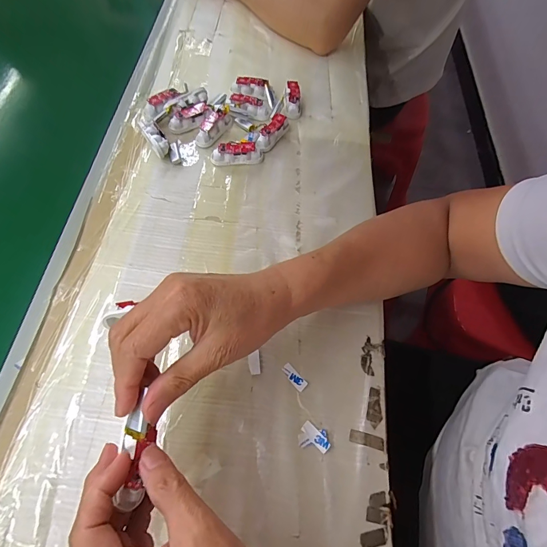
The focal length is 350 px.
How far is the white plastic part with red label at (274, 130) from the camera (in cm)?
44.6
